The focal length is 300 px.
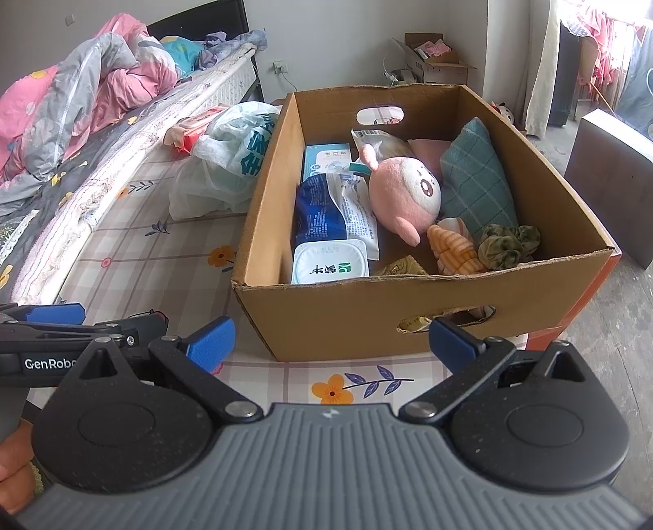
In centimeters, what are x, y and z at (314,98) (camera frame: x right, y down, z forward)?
(-2.9, -24.3, 44.2)

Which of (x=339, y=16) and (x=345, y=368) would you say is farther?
(x=339, y=16)

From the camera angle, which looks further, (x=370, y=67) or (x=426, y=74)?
(x=370, y=67)

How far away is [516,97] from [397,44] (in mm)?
832

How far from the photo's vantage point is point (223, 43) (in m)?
1.346

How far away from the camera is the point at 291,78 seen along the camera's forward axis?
6.023 feet

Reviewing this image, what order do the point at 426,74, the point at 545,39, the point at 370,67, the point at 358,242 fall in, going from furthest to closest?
the point at 370,67, the point at 426,74, the point at 545,39, the point at 358,242

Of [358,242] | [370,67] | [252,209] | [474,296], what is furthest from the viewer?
[370,67]

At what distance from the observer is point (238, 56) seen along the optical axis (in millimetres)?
1299

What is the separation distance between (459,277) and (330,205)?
0.187 meters

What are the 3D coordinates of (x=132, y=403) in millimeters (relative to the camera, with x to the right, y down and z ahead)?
(-42, 32, 47)

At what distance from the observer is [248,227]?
0.733 feet

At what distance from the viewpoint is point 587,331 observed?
0.695m

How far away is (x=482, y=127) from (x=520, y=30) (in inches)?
56.59

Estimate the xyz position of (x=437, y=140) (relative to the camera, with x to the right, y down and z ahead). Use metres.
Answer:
(0.182, -0.194, 0.488)

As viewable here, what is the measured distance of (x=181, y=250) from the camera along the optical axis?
387 mm

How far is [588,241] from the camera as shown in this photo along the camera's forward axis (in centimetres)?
19.9

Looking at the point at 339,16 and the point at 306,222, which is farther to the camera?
the point at 339,16

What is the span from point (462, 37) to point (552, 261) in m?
1.865

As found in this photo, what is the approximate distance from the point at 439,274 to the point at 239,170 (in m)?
0.261

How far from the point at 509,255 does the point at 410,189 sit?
0.123 m

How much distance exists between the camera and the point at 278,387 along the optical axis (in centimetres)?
25.1

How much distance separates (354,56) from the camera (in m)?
1.724
